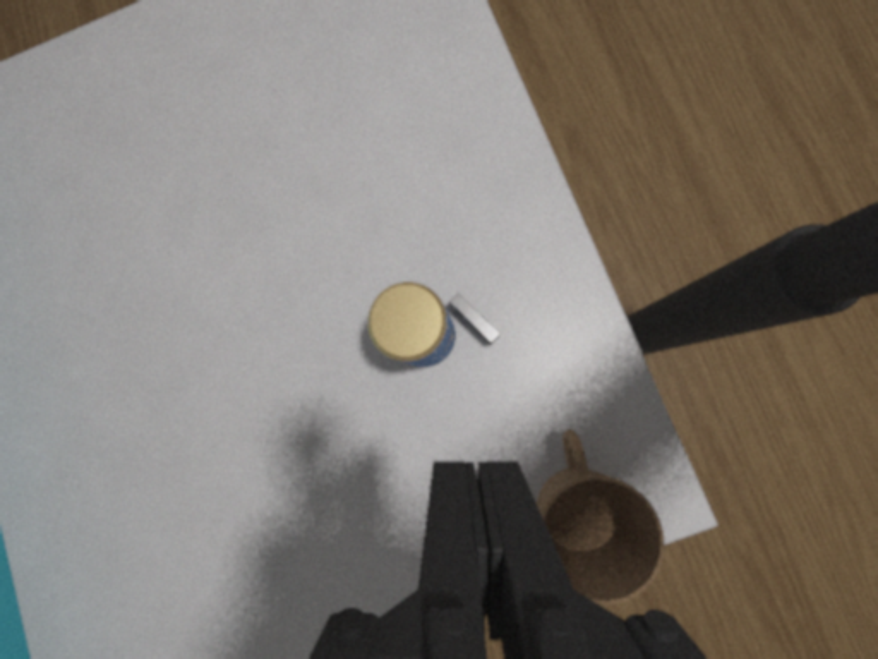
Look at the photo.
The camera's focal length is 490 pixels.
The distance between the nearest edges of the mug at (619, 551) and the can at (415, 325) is 13.0 cm.
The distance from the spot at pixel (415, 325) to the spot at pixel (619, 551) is 27.7 cm.
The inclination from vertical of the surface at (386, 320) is 90 deg.
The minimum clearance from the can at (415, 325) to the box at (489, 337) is 0.8 cm.
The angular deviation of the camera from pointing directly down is 9 deg.
